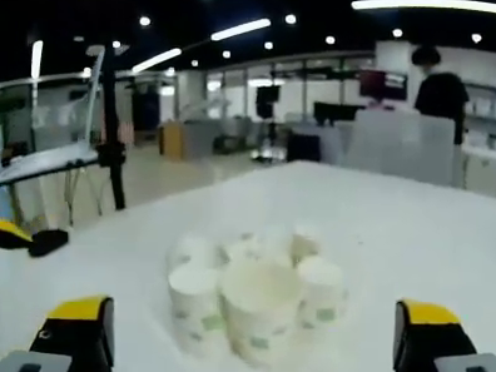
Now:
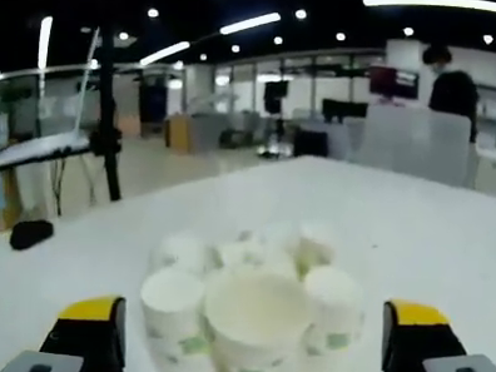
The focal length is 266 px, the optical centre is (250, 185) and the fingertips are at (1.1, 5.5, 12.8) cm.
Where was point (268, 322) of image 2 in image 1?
[271, 299]
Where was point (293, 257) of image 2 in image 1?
[288, 251]
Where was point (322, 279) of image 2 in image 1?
[312, 267]
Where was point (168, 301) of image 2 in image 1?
[193, 285]
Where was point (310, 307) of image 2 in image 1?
[302, 287]
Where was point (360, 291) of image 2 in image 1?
[342, 274]
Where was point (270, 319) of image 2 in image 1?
[273, 296]
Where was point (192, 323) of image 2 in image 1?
[212, 303]
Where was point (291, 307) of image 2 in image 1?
[287, 287]
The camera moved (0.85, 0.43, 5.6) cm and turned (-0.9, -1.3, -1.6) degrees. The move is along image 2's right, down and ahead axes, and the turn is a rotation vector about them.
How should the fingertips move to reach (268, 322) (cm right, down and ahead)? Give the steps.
Match in image 1: (271, 299)
Lens distortion: too large to triangulate
Depth by eye: about 15.5 cm
Right of the camera: about 1.2 cm
Down from the camera: about 8.9 cm
Offset = (right, down, depth) - fingertips = (1.2, 8.9, 15.5) - (1.1, 5.5, 12.8) = (0.1, 3.4, 2.7) cm
Would closing now pinch that exact spot? no
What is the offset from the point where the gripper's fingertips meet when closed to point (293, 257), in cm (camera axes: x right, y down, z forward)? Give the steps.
Match in image 1: (288, 251)
Lens distortion: small
Corrected for the turn = (288, 251) rotated by (0.9, 1.3, 1.6) degrees = (292, 248)
Parallax in y = 248 - 257 = -9 px, too small to triangulate
Depth by eye: about 25.1 cm
Right of the camera: about 4.3 cm
Down from the camera: about 7.1 cm
Offset = (right, down, depth) - fingertips = (4.3, 7.1, 25.1) - (1.1, 5.5, 12.8) = (3.2, 1.6, 12.3) cm
Would closing now pinch that exact spot? no
